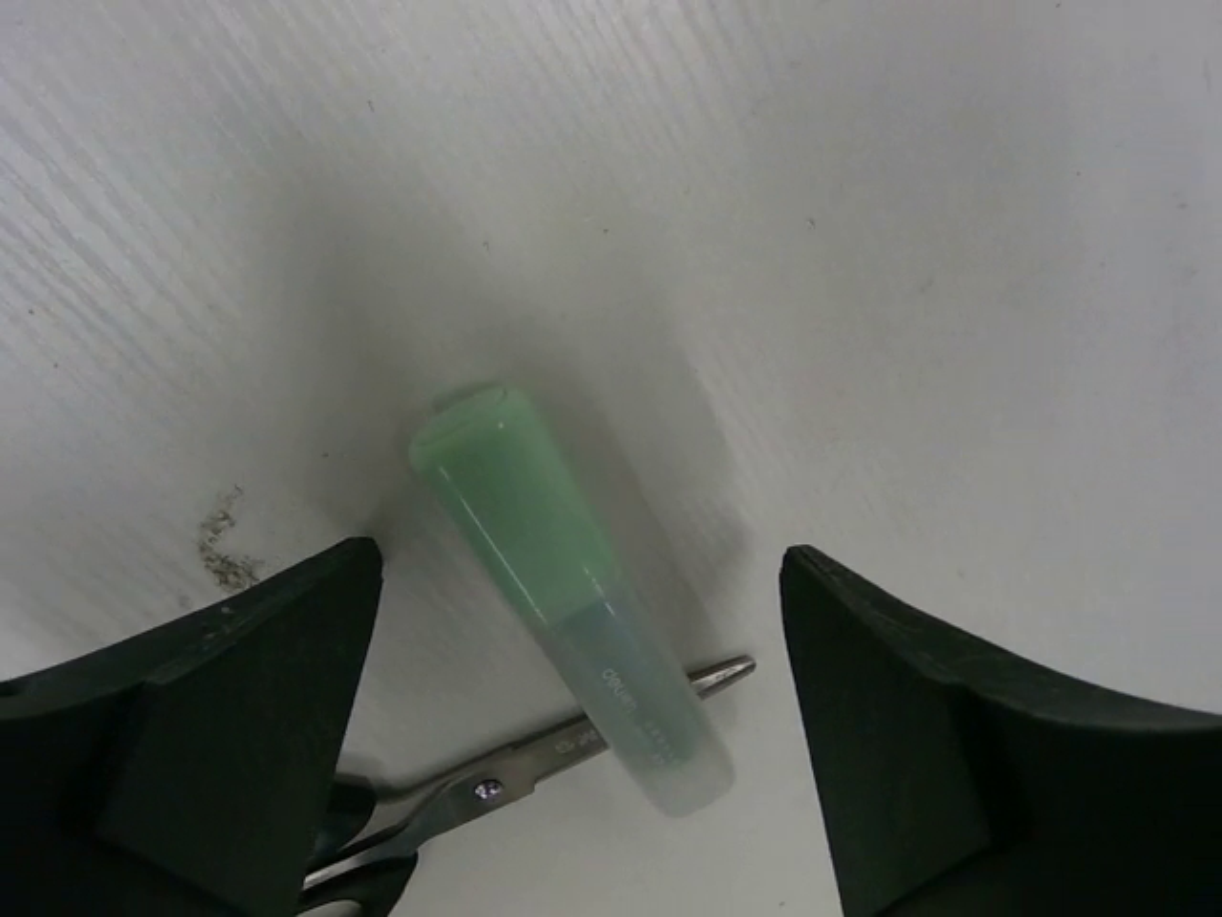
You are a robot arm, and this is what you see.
Measured across, the green-capped highlighter comes to two centimetres.
Between the black-handled scissors and the green-capped highlighter, the lens is nearest to the green-capped highlighter.
